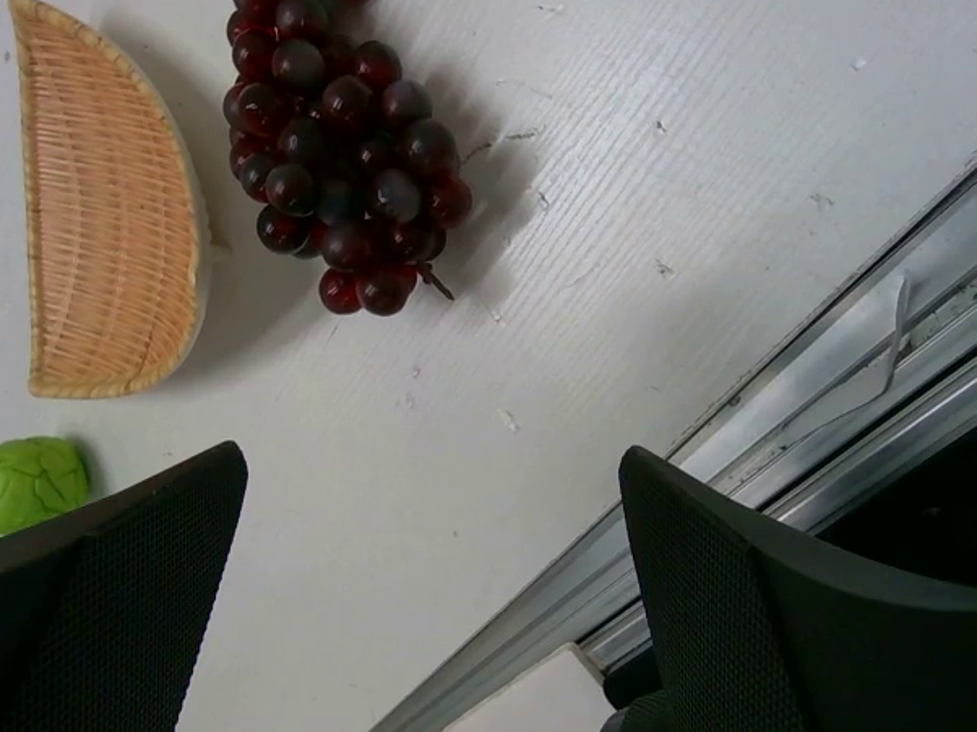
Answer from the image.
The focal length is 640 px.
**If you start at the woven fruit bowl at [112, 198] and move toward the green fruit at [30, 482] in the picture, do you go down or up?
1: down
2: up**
1

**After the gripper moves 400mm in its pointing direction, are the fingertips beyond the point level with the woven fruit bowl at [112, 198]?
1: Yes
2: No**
1

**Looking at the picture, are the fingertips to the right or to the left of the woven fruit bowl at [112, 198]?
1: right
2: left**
1

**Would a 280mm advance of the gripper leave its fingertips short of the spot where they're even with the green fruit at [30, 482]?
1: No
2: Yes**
1

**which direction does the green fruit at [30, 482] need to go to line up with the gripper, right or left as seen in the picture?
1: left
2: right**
2

